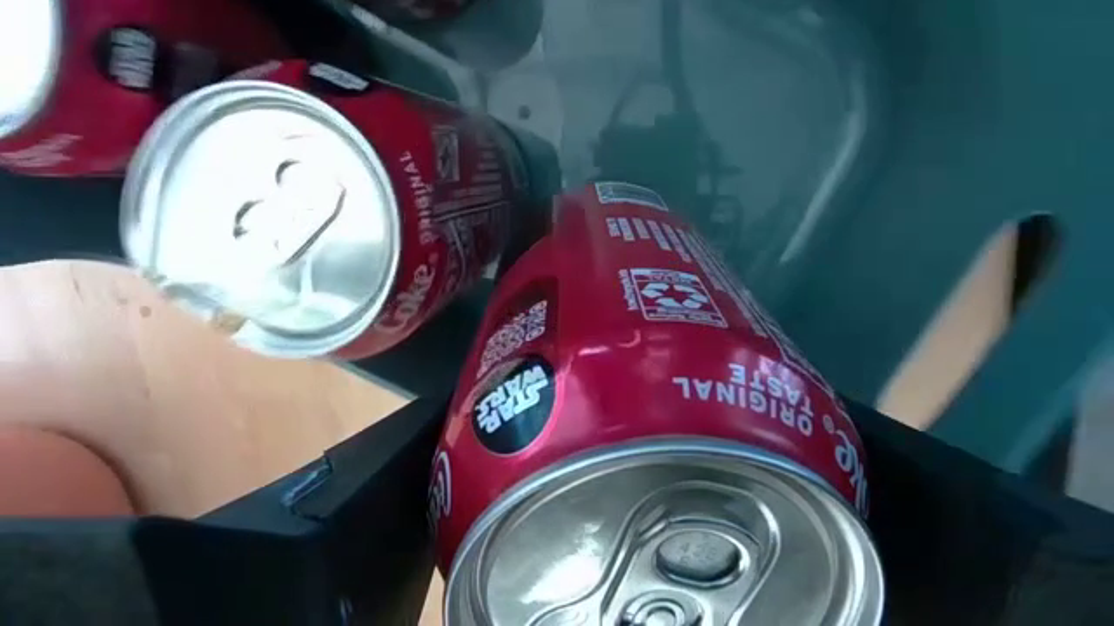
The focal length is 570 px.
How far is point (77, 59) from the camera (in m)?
0.106
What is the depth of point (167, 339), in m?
0.258
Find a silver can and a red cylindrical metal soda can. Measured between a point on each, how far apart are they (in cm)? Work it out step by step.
Silver can: at (667, 531), depth ≈ 7.1 cm
Red cylindrical metal soda can: at (648, 487), depth ≈ 6.8 cm
Difference across the image ≈ 0.7 cm
Depth difference = 7.1 − 6.8 = 0.3 cm
Straight-line distance = √(difference across the image² + depth difference²) = √(0.7² + 0.3²) = 0.8 cm
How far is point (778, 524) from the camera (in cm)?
7.0
